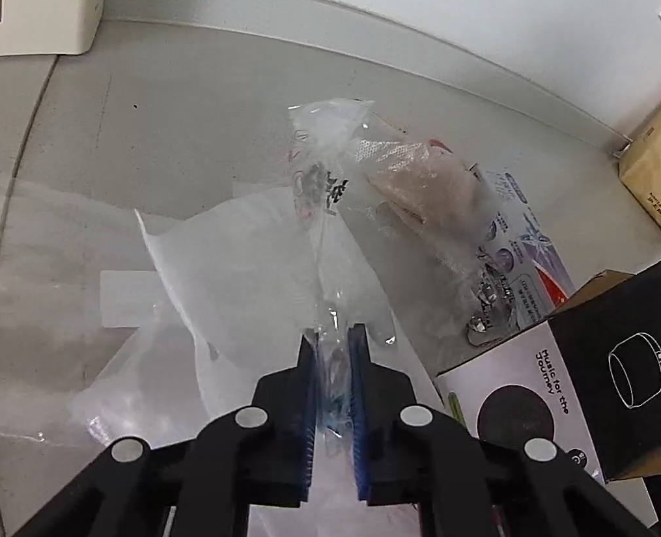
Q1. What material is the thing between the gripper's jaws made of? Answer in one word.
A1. Plastic

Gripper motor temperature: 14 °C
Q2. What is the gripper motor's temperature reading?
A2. 14 °C

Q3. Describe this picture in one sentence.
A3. A black two-fingered gripper is over a pale grey surface strewn with clear and white plastic packaging, next to a black and white box with a round picture on it.

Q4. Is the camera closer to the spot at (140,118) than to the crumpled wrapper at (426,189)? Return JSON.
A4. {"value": true}

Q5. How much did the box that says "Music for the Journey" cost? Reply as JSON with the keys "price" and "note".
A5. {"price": null, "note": "The photo can't tell me what the box cost."}

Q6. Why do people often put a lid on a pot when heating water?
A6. A lid keeps heat in, so the water boils sooner.

